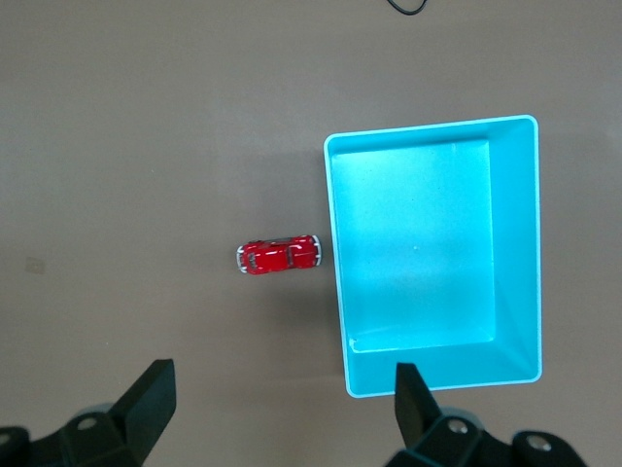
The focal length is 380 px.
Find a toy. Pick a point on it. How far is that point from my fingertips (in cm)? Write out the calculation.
Where the fingertips would meet: at (288, 372), depth ≈ 16.4 cm
Toy: at (259, 257), depth ≈ 50.1 cm
Ahead = object depth − fingertip depth = 50.1 − 16.4 = 33.7 cm
Right of the fingertips ≈ -6.0 cm
Down from the fingertips ≈ -3.0 cm
Distance = √(ahead² + right² + down²) = √(33.7² + (-6.0)² + (-3.0)²) = 34.4 cm
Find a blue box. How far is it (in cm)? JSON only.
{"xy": [434, 203], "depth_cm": 52.6}
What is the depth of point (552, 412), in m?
0.57
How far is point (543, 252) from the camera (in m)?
0.53
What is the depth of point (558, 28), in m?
0.49
